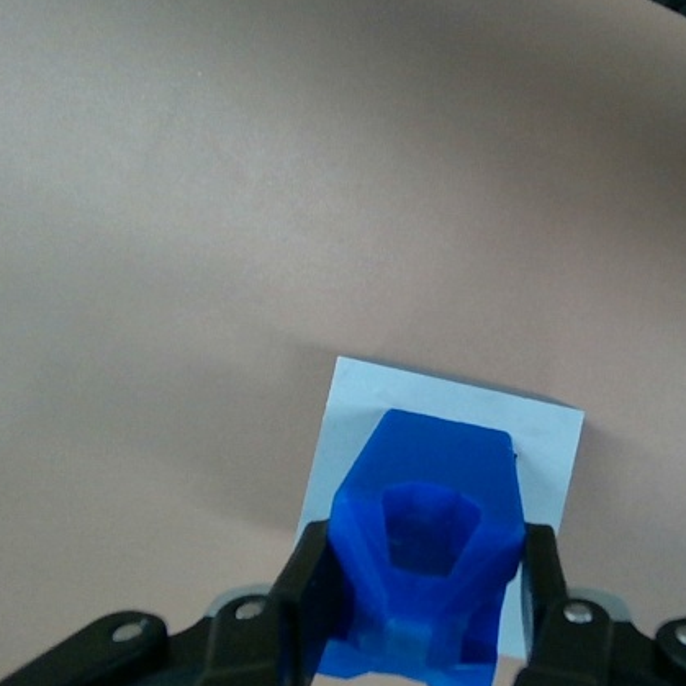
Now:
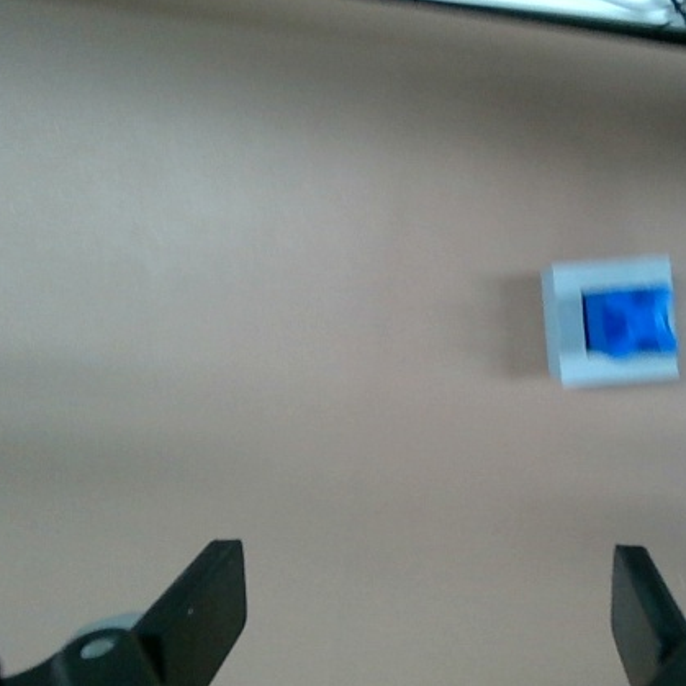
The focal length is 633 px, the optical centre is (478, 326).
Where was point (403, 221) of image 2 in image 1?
[160, 183]
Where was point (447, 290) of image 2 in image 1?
[200, 325]
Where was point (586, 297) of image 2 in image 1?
[387, 427]
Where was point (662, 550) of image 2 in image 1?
out of view
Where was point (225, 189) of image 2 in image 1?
out of view
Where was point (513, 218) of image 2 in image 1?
[353, 234]
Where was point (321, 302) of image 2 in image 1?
out of view
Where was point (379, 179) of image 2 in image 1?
[141, 97]
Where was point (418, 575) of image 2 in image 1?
out of view
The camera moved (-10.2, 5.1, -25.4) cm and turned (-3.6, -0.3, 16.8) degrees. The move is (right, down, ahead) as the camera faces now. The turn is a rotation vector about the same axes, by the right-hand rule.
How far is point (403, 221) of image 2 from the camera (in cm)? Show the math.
In image 1: (160, 183)
Lens distortion: small
With the camera's turn undone = (160, 183) rotated by (3.6, 0.3, -16.8) degrees = (127, 241)
Shift in x = 127 - 403 = -276 px
Pixels from centre = 127 - 478 = -351 px
Depth = (focal length * move right - pixels from centre * move ahead) / shift = (633 * (-10.2) - (-351) * (-25.4)) / (-276) = (-6456.6 - 8915.4) / (-276) = -15372 / (-276) = 55.7 cm
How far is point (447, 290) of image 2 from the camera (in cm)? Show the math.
In image 1: (200, 325)
Lens distortion: small
With the camera's turn undone = (200, 325) rotated by (3.6, 0.3, -16.8) degrees = (210, 365)
Shift in x = 210 - 447 = -237 px
Pixels from centre = 210 - 478 = -268 px
Depth = (focal length * move right - pixels from centre * move ahead) / shift = (633 * (-10.2) - (-268) * (-25.4)) / (-237) = (-6456.6 - 6807.2) / (-237) = -13263.8 / (-237) = 56.0 cm
